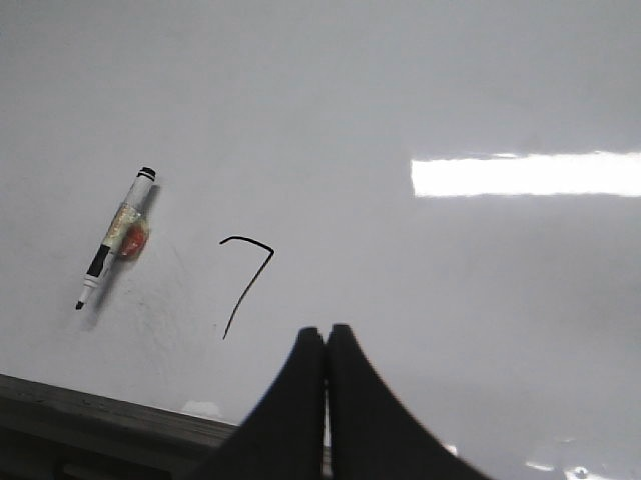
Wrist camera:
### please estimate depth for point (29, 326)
17.8 in

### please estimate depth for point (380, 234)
14.9 in

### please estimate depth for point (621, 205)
12.9 in

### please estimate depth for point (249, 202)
16.9 in

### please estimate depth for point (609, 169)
13.4 in

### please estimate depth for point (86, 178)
19.7 in

